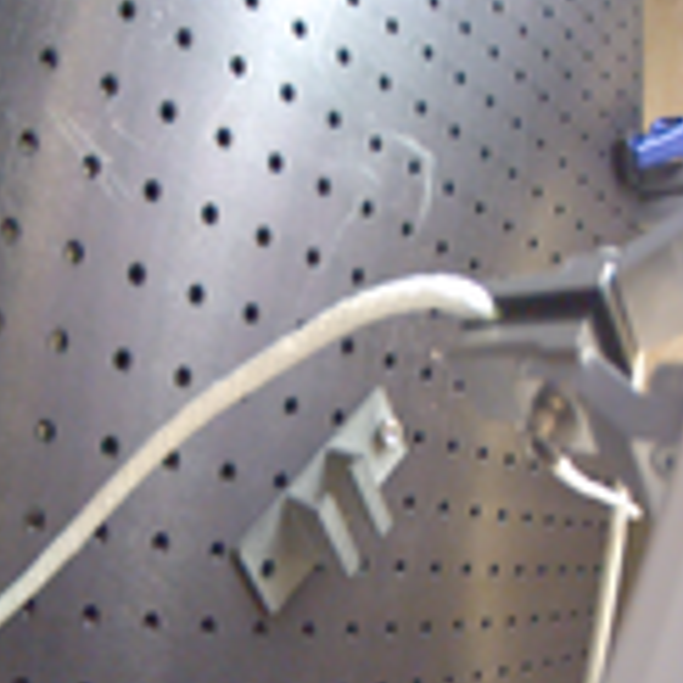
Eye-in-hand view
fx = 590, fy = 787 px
pixel of the grey two-prong clip - (x=321, y=506)
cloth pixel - Not in the image
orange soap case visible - Nope
